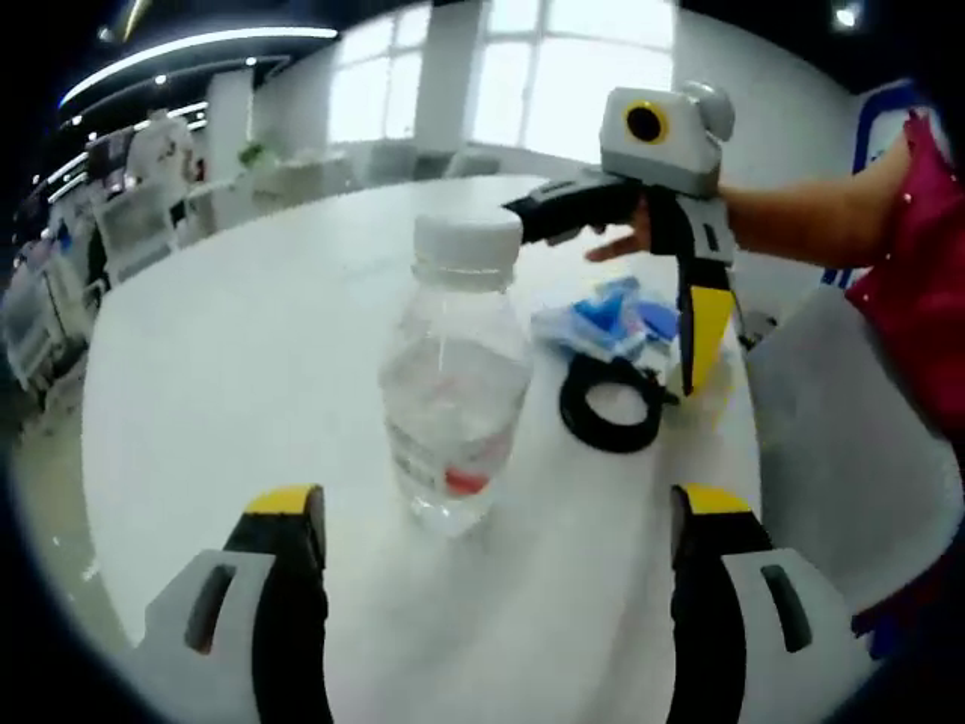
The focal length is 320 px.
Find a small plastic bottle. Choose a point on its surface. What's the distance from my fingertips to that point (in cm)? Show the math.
Where the fingertips would meet: at (488, 477), depth ≈ 12.4 cm
Small plastic bottle: at (457, 370), depth ≈ 9.6 cm
Ahead = object depth − fingertip depth = 9.6 − 12.4 = -2.8 cm
Right of the fingertips ≈ -0.9 cm
Down from the fingertips ≈ -4.6 cm
Total distance = √(ahead² + right² + down²) = √((-2.8)² + (-0.9)² + (-4.6)²) = 5.5 cm
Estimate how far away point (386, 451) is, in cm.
21.6
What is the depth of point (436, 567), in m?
0.156
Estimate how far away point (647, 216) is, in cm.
19.6
